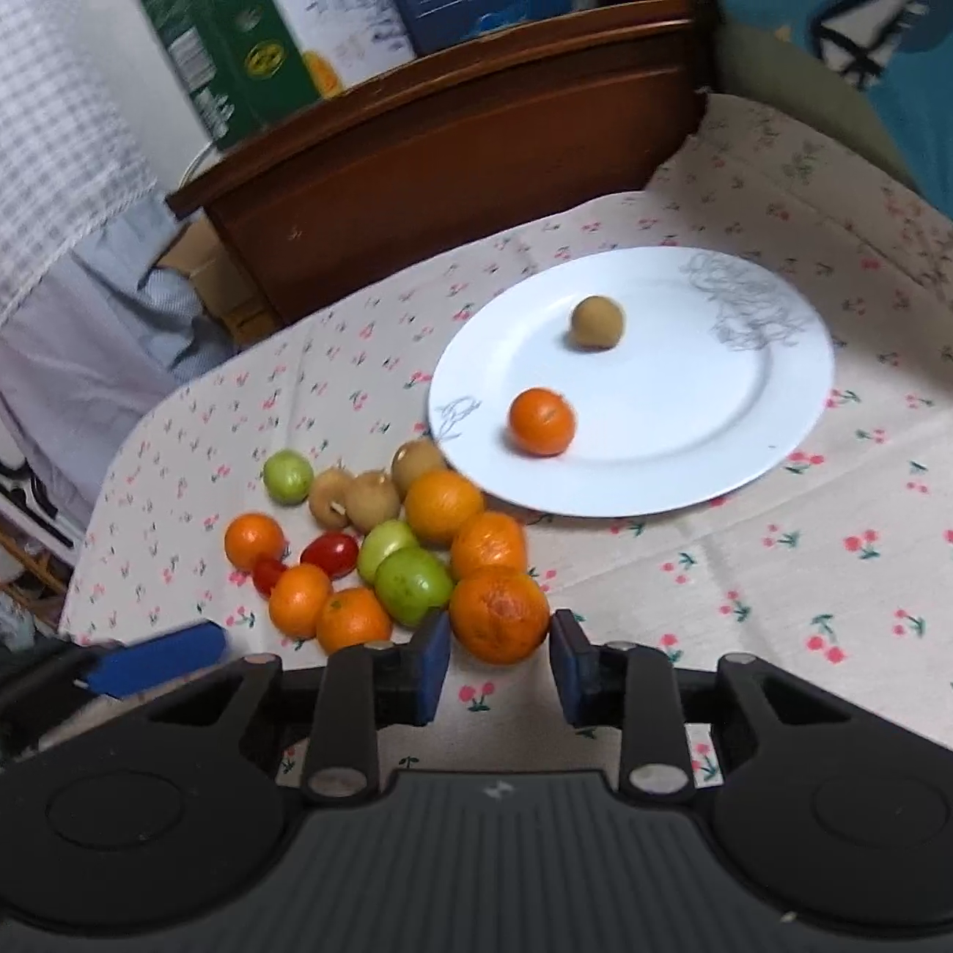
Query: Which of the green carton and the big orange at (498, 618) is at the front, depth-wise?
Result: The big orange.
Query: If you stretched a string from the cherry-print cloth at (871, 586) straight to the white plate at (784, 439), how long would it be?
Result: About 7.0 centimeters.
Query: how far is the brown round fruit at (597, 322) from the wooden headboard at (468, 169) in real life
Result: About 23.5 centimeters.
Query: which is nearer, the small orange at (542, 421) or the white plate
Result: The white plate.
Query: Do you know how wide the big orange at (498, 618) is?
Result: About 2.8 centimeters.
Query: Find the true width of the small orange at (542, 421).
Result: About 3.0 centimeters.
